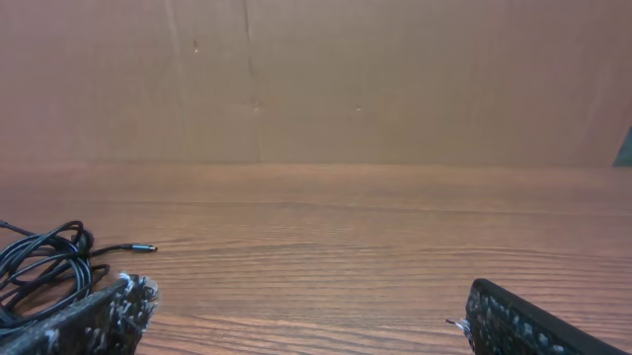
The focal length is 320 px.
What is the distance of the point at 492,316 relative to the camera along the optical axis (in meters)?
0.084

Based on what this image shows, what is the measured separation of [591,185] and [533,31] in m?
0.269

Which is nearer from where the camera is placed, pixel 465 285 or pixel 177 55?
pixel 465 285

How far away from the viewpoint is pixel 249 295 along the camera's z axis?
1.097 feet

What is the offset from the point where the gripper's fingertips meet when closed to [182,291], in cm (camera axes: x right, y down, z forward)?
(-14.0, 8.9, 24.7)

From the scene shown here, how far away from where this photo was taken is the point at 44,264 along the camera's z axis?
15.29 inches

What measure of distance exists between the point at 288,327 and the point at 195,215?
0.252m

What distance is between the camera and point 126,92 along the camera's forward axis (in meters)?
0.621

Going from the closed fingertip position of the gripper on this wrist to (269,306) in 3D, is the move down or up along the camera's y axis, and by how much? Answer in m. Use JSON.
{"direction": "down", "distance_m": 0.096}

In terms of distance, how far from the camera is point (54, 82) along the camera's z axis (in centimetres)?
62.7

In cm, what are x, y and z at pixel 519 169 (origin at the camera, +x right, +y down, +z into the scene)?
(38.0, -1.3, 58.6)

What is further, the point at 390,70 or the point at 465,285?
the point at 390,70

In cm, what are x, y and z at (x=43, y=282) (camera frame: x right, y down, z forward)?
(-29.4, 11.7, 34.7)

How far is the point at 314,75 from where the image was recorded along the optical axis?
1.879ft

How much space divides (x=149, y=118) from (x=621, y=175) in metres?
0.871

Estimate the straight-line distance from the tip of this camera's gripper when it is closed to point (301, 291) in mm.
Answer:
258

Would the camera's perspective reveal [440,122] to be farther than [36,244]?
Yes

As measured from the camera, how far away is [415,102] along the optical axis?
574 millimetres

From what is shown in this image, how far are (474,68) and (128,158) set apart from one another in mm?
698

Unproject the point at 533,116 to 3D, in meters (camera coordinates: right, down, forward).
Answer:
(0.391, -0.105, 0.563)

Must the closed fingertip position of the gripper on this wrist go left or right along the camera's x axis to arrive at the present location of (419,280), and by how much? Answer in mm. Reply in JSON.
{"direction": "right", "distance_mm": 115}

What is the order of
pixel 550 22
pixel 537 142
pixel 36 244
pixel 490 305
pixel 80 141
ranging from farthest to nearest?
pixel 80 141 > pixel 537 142 > pixel 550 22 > pixel 36 244 > pixel 490 305

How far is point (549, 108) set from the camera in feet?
1.822

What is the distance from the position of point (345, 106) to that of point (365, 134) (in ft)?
0.221

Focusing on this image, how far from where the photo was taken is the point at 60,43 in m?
0.594

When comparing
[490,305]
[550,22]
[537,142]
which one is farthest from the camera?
[537,142]

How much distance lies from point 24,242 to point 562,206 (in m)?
0.685
